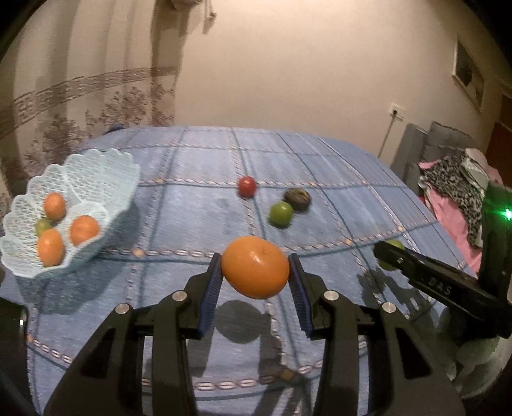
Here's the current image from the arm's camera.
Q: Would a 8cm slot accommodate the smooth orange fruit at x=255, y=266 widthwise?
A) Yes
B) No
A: A
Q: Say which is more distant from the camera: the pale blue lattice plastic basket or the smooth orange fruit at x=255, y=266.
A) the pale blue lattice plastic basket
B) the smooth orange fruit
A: A
